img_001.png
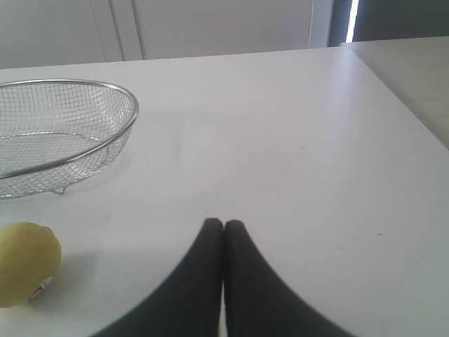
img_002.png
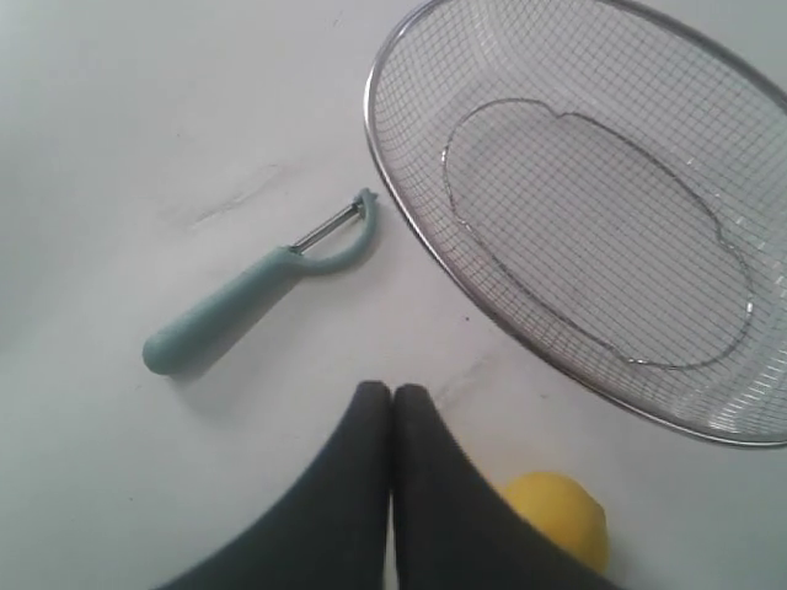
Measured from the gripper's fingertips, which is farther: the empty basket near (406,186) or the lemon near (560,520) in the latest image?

the empty basket

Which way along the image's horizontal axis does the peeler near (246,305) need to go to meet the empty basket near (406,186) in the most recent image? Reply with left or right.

right

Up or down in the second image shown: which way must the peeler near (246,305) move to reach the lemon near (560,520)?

down

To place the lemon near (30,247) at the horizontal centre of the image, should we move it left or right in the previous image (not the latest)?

right

